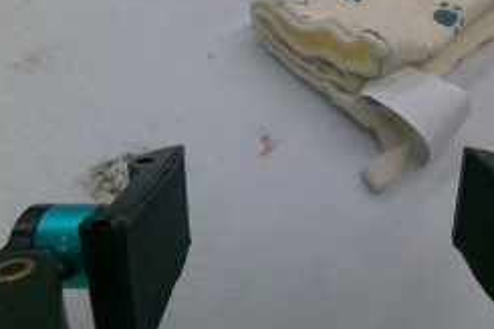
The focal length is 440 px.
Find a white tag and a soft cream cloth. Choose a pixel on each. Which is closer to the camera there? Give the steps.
White tag: at (426, 99), depth ≈ 16.2 cm
Soft cream cloth: at (406, 7), depth ≈ 19.0 cm
Depths: 16.2 < 19.0
Closer to the camera: white tag
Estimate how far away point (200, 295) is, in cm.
13.1
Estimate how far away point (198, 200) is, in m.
0.150
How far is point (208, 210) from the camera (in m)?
0.148
